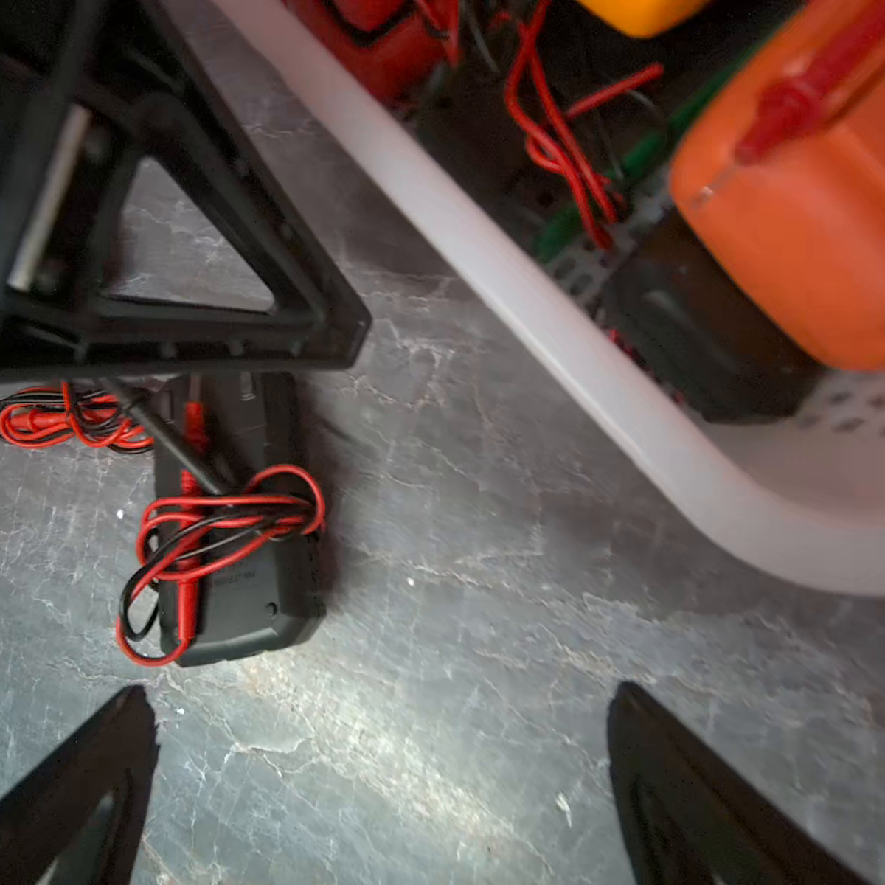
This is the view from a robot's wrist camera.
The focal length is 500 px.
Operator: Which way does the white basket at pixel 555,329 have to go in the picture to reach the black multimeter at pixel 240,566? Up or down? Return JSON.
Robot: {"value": "down"}
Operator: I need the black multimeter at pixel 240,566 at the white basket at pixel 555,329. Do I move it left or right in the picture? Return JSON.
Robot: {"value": "right"}
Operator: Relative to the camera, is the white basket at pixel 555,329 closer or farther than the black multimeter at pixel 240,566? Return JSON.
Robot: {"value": "closer"}
